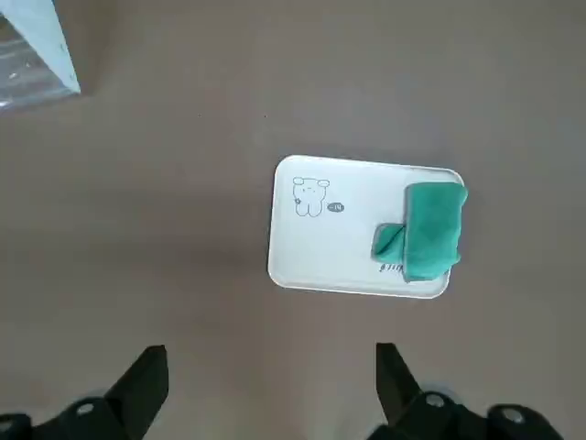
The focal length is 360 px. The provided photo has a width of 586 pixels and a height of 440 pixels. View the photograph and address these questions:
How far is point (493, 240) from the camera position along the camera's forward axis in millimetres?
597

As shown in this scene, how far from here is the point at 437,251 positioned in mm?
565

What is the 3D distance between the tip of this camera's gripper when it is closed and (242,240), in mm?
450

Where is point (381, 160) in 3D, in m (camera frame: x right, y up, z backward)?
(0.141, 0.098, -0.575)

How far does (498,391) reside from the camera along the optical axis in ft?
2.112

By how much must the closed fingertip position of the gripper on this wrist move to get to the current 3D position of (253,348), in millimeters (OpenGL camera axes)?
(-65, -173, -476)

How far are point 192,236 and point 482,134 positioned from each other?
50.4 cm

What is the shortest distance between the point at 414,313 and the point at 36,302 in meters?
0.665

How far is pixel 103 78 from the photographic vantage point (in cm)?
55.3

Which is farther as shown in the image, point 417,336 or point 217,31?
point 417,336

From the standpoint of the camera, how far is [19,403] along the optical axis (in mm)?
653

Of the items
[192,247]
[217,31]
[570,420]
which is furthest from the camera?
[570,420]

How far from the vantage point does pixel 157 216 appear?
0.591 meters

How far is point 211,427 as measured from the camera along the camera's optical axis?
661 mm

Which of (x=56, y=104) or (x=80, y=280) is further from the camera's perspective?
(x=80, y=280)

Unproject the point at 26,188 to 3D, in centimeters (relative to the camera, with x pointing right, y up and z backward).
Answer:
(-44.6, 5.4, -58.4)

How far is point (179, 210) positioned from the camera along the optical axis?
1.933 feet

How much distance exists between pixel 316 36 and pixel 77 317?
0.624 meters

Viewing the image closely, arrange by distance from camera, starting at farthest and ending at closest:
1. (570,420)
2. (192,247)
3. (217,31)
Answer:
1. (570,420)
2. (192,247)
3. (217,31)

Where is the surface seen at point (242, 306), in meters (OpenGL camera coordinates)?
(-0.091, -0.149, -0.618)

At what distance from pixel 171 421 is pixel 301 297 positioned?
0.346 meters

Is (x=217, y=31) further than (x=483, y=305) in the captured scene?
No

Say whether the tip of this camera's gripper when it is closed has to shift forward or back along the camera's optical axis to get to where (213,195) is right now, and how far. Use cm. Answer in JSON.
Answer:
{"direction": "forward", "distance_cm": 42.9}

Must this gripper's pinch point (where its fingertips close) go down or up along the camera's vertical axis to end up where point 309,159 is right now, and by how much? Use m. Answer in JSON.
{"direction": "up", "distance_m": 0.155}

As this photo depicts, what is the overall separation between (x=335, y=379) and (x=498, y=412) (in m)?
0.601

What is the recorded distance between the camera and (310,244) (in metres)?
0.597

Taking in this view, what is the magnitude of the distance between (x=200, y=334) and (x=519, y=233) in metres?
0.577
